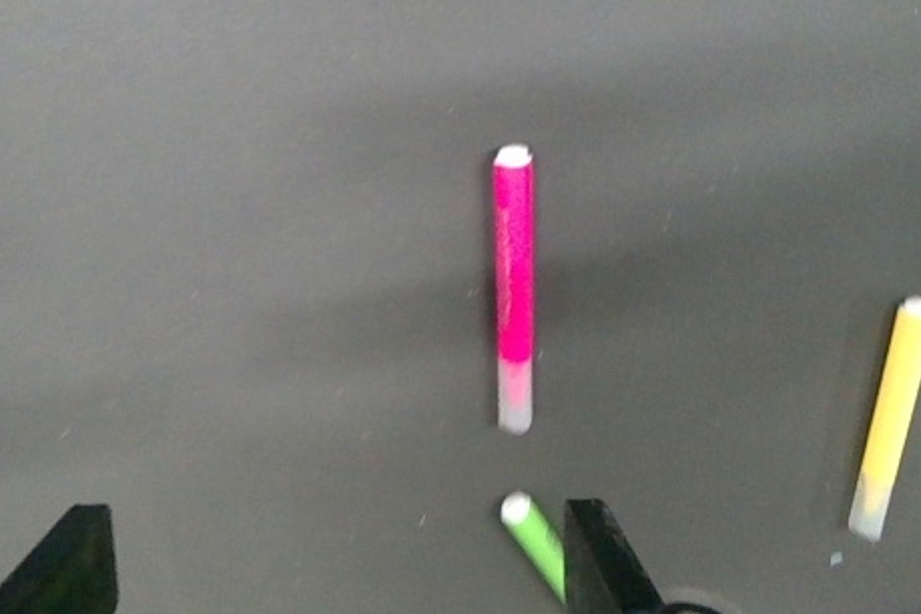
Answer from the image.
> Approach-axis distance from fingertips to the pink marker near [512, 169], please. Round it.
16 centimeters.
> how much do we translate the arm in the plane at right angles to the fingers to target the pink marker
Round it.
Right 6 centimeters, then up 9 centimeters.
